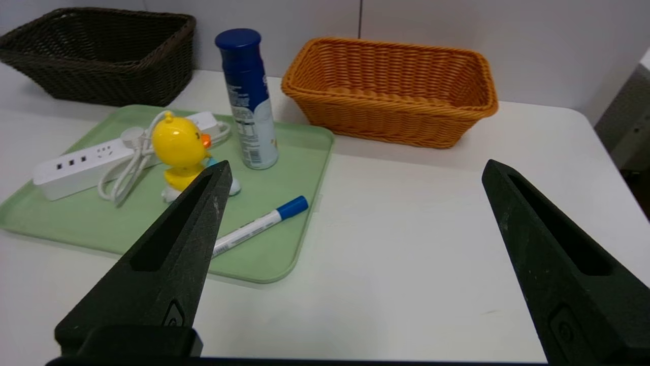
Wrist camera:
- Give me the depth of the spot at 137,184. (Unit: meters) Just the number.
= 0.444
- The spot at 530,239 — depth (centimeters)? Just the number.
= 8.8
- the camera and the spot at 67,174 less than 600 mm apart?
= Yes.
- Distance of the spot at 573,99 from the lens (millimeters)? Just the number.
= 557
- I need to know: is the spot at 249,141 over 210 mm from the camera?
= Yes.
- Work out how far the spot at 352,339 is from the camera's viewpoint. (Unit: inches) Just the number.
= 11.9
